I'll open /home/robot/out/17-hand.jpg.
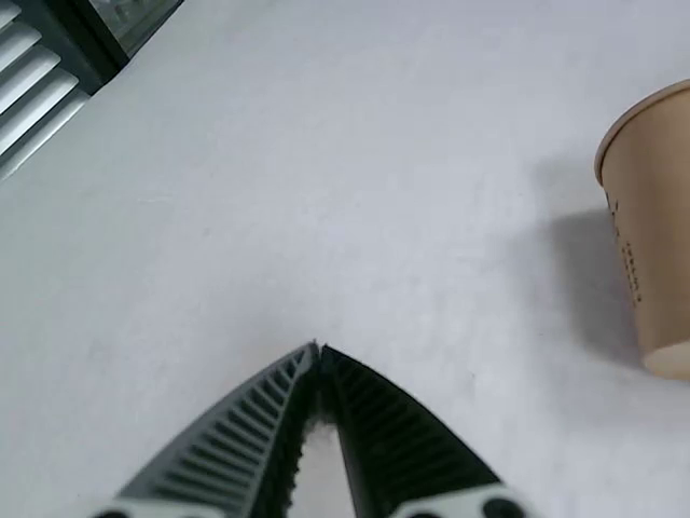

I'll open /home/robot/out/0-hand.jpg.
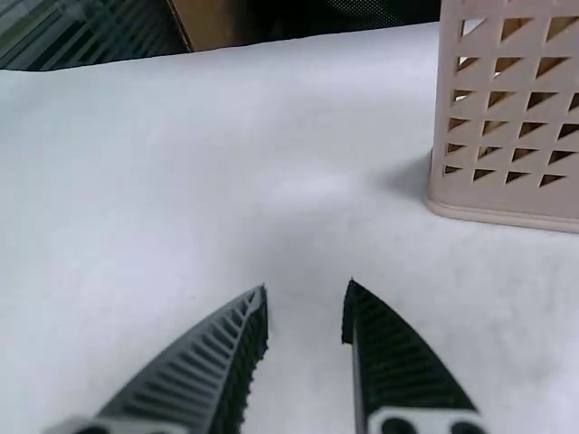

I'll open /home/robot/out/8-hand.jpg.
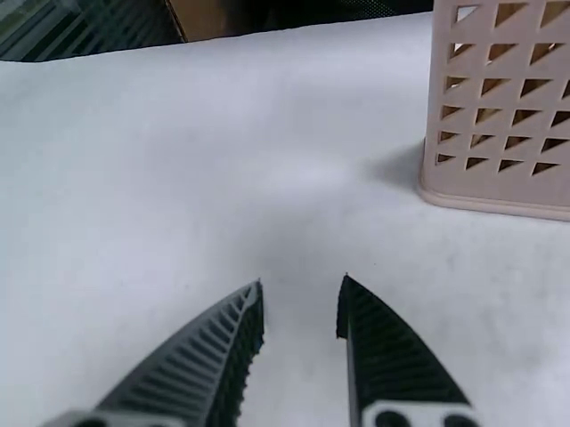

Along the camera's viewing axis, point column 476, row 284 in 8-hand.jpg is 7.2 inches out.
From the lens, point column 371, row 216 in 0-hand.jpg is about 8.7 inches away.
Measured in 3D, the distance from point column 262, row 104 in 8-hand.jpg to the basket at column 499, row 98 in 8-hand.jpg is 6.8 inches.
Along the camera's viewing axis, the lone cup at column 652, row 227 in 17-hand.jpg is 5.8 inches out.
